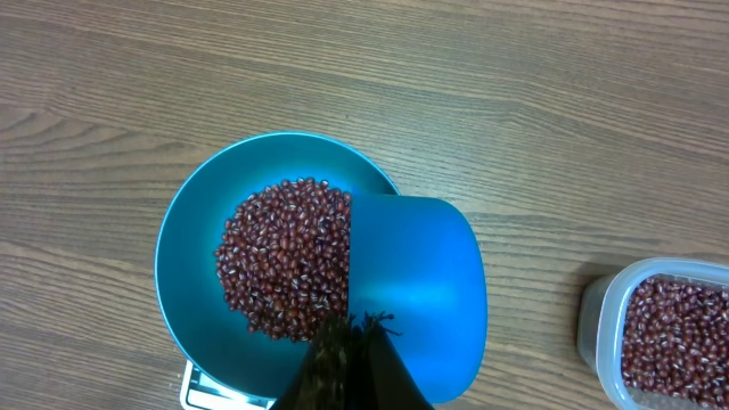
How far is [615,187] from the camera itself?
1.110ft

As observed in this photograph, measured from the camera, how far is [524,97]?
0.348m

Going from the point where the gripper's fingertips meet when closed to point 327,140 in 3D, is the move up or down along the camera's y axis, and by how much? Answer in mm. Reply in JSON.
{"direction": "up", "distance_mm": 75}

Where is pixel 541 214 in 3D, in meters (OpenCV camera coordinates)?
(0.165, 0.011, 0.336)

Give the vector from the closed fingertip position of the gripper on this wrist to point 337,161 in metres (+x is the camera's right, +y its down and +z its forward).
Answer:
(-0.016, -0.064, 0.167)

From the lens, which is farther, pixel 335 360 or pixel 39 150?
pixel 39 150

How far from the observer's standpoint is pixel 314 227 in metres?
0.275

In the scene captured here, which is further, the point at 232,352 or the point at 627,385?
the point at 627,385

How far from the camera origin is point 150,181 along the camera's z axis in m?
0.340

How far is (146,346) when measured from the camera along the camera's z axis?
32.4cm

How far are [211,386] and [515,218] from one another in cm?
30.0

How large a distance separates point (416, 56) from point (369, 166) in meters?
0.171

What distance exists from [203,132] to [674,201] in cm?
44.2

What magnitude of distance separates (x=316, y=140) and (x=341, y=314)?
0.129 m

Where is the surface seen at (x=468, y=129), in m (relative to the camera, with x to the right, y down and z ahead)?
(0.100, -0.069, 0.345)

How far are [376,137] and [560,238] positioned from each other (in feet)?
0.629

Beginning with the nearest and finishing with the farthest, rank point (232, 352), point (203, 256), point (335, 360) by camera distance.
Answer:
point (335, 360) < point (232, 352) < point (203, 256)

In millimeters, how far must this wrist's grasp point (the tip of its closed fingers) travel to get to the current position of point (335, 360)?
26

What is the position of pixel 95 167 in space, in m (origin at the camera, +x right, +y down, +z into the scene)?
(-0.248, -0.033, 0.342)

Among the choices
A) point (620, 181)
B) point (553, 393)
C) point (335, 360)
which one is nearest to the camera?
point (335, 360)

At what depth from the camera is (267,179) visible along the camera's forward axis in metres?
0.286

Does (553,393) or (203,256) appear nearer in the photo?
(203,256)

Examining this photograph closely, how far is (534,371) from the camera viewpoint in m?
0.320

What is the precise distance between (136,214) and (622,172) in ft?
1.479

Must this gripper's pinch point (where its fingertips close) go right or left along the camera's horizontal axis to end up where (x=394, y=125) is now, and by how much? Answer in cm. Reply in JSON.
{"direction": "right", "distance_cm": 3.1}

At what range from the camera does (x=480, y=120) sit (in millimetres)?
346

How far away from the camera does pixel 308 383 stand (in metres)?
0.062
